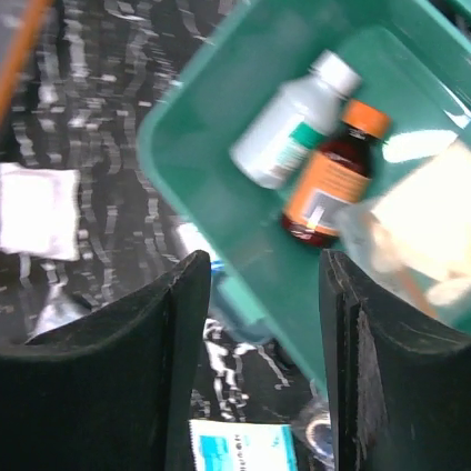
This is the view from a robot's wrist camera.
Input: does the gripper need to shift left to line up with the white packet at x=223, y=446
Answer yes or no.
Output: Yes.
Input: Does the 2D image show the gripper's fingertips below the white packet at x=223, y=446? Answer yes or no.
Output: No.
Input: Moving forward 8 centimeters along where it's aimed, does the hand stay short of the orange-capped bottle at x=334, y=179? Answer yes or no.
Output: Yes.
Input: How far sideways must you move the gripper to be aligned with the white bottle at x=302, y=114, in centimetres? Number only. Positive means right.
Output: +2.1
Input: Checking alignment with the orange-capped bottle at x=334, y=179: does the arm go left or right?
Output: right
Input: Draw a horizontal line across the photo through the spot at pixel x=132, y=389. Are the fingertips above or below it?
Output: Above.
